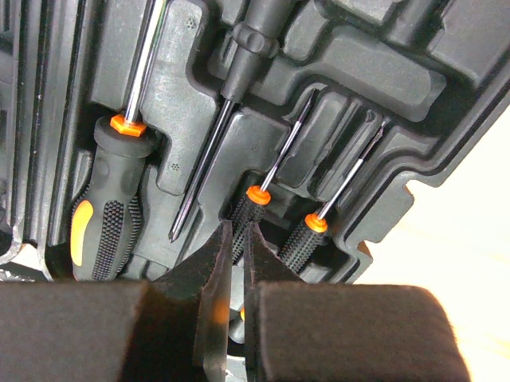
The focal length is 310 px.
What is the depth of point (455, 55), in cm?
10.3
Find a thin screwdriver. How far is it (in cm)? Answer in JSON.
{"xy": [256, 35], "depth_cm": 10.4}
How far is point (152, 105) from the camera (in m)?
0.12
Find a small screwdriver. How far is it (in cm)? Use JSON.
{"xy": [301, 243], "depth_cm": 14.8}
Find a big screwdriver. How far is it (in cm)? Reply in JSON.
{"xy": [107, 216], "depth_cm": 14.4}
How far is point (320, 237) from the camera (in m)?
0.15
